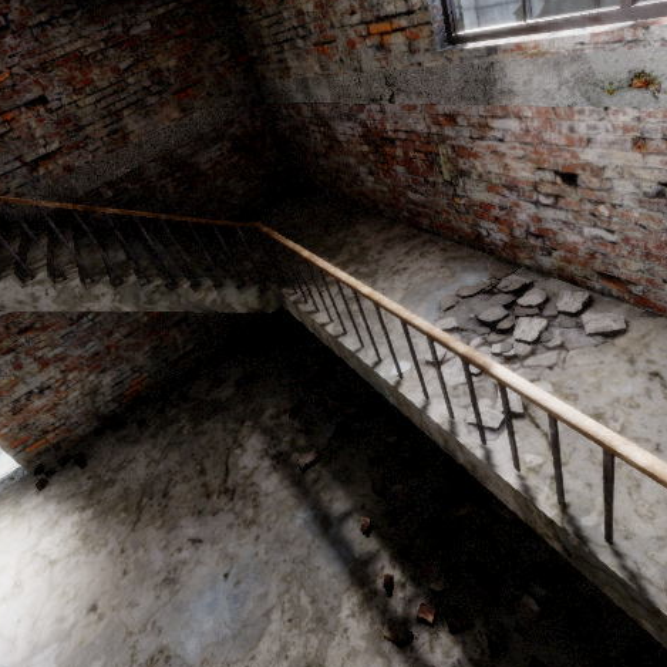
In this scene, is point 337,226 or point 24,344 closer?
point 337,226

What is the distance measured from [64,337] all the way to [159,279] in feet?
9.74

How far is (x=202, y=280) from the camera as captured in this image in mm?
4657

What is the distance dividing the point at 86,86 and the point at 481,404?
5669 mm

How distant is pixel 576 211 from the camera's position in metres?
3.18

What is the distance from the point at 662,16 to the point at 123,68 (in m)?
5.50

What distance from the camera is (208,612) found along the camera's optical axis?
4.55 metres

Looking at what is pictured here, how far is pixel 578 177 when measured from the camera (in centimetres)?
300

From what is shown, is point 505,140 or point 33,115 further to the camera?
point 33,115

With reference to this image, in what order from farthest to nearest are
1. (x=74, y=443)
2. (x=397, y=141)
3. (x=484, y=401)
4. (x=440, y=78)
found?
1. (x=74, y=443)
2. (x=397, y=141)
3. (x=440, y=78)
4. (x=484, y=401)

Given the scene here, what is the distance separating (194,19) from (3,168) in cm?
302

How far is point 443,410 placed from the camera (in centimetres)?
316

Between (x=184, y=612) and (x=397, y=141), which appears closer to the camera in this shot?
(x=397, y=141)

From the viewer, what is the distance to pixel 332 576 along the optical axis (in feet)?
14.6

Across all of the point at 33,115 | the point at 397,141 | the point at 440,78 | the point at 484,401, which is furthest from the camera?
the point at 33,115

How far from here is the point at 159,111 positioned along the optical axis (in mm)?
5649

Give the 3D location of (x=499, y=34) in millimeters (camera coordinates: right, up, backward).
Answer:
(1105, 2001, -2924)

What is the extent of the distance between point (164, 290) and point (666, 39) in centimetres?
403

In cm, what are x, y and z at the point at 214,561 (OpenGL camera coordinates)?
(-126, -233, -492)

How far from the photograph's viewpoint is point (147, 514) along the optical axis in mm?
5633

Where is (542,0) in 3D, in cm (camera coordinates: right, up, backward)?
(861, 1380, -1808)

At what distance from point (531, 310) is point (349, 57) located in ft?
9.45

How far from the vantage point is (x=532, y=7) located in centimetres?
1858
